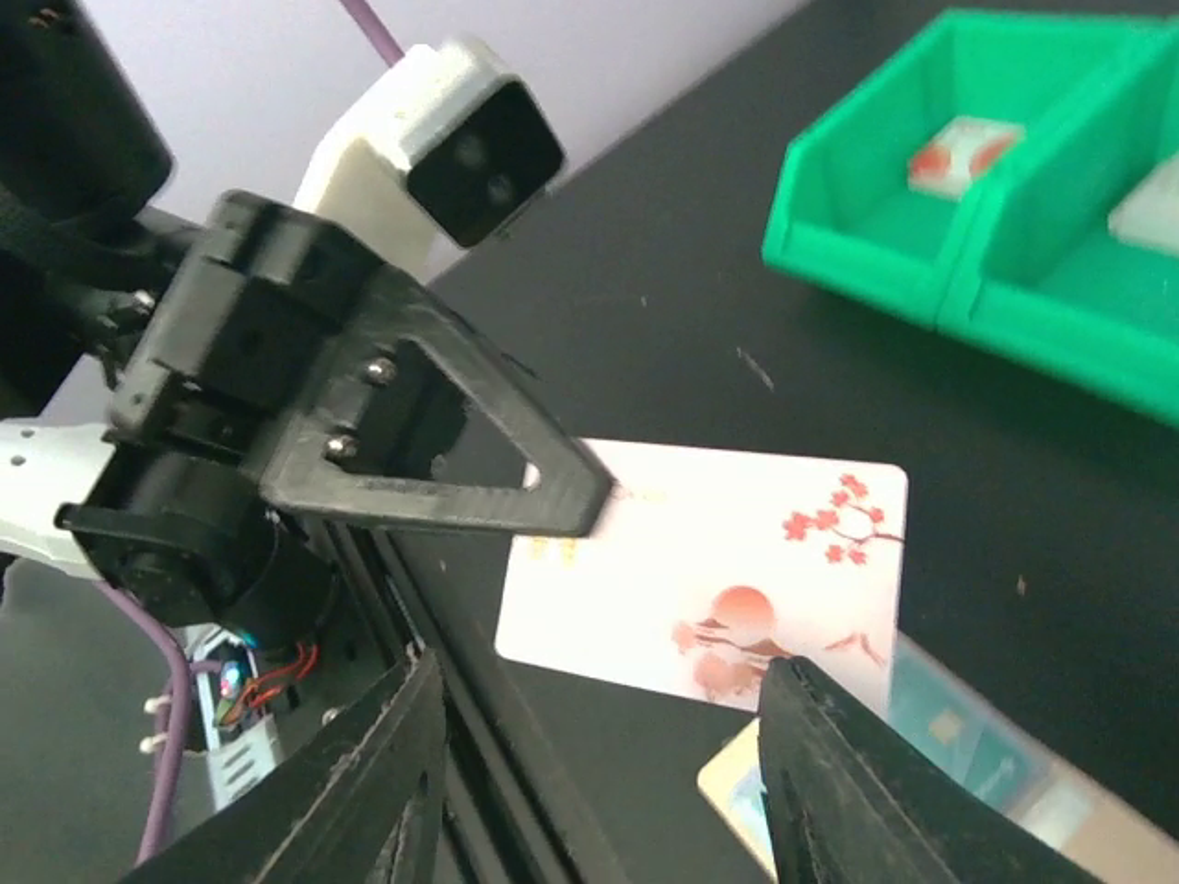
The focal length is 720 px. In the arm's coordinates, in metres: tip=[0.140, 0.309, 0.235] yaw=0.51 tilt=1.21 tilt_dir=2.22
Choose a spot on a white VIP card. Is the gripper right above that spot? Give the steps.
White VIP card: at (726, 562)
Going straight down, the gripper lands: below the image
Offset right in the image ≈ 0.011 m
Offset up in the image ≈ 0.046 m
Image right, in the arm's axes = (cos(yaw), sin(yaw)) = (cos(0.51), sin(0.51)) = (0.873, 0.488)
Image up, in the arm's axes = (-sin(yaw), cos(yaw)) = (-0.488, 0.873)
Move = offset right × image right + offset up × image up = 0.011 × (0.873, 0.488) + 0.046 × (-0.488, 0.873) = (-0.013, 0.046) m
Target = tip + move = (0.140, 0.309) + (-0.013, 0.046) = (0.127, 0.355) m
Distance to move = √((-0.013)² + 0.046²) = 0.048 m
Lined up (within 0.02 m)? 0.048 ≥ 0.02, so no
